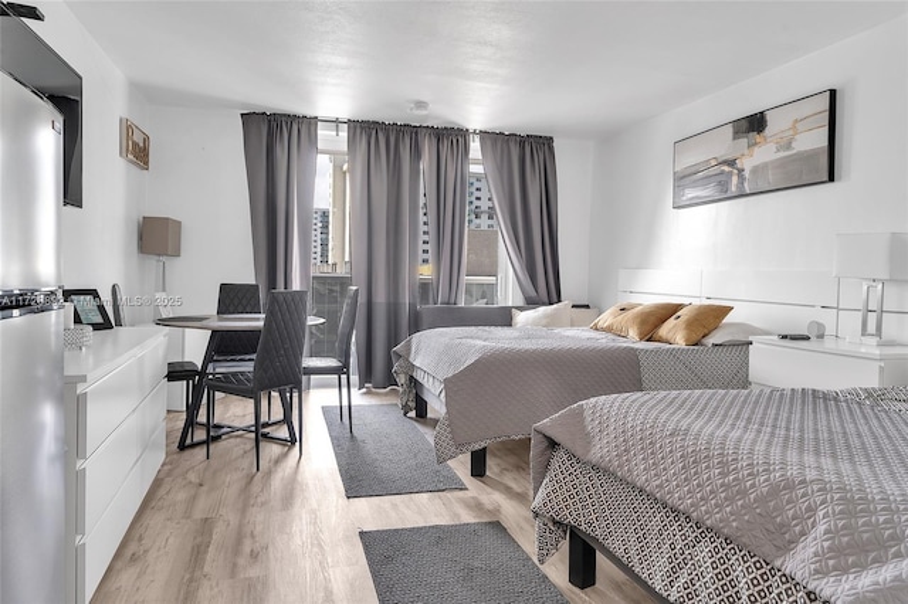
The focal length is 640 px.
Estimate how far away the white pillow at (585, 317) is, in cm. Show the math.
Endpoints: (571, 312), (601, 312)
True span ≈ 28.3 cm
Span in pixels = 601 − 571 = 30 px
Distance = focal length × true span / span in pixels = 640 × 28.3 / 30 = 603.7 cm
